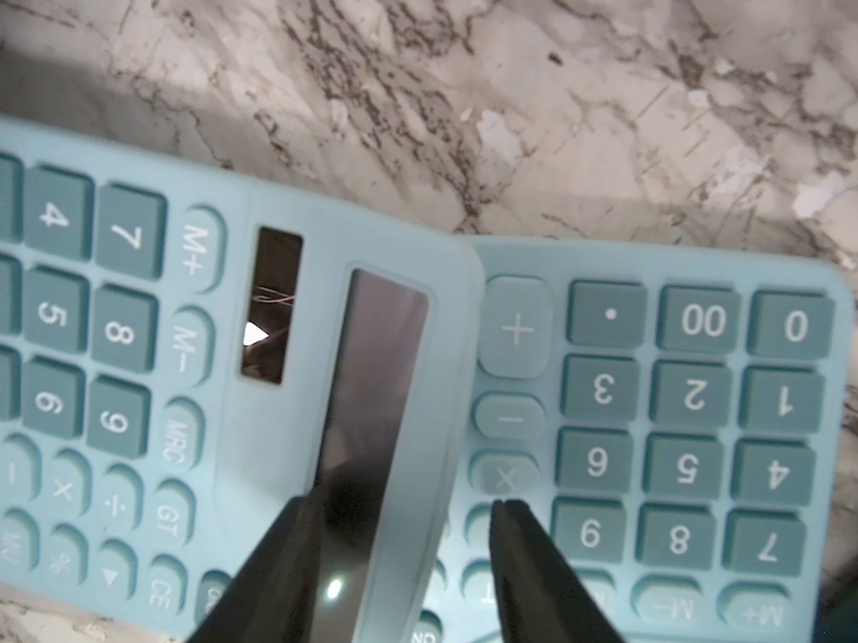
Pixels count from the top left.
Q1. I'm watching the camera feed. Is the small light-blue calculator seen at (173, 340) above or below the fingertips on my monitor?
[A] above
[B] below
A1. [A] above

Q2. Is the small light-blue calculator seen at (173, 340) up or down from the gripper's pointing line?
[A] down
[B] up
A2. [B] up

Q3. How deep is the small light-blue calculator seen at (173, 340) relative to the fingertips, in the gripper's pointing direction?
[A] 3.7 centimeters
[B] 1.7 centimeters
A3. [B] 1.7 centimeters

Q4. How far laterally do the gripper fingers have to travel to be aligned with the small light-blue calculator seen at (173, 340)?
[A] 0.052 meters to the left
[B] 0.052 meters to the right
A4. [A] 0.052 meters to the left

